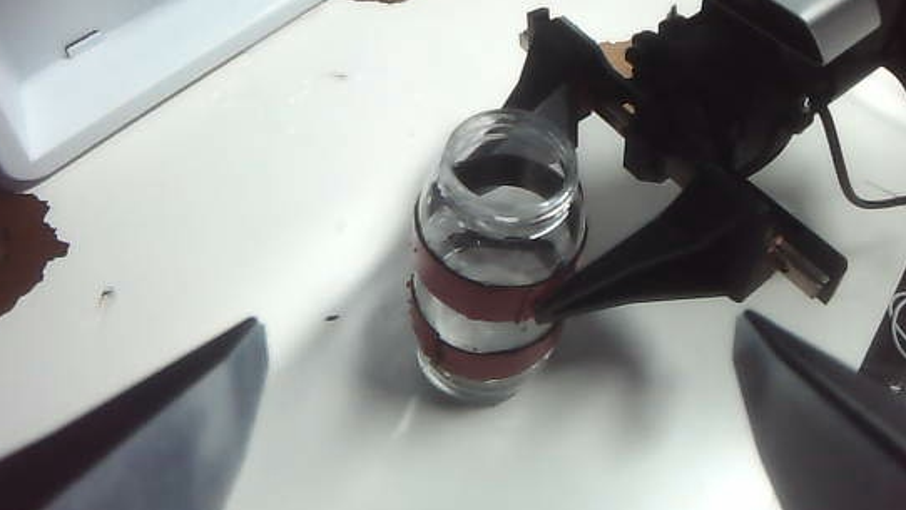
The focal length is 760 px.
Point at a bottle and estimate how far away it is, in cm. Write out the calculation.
Pixel: (498, 213)
Endpoints: (415, 248), (573, 264)
Size in the image = sqrt((573 - 415)**2 + (264 - 248)**2) = 159 px
Physical size ~ 5.3 cm
Distance = focal length * physical size / size in the image = 760 * 5.3 / 159 = 25.3 cm
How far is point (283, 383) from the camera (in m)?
0.317
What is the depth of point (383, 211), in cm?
37.3
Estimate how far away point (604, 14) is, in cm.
48.5
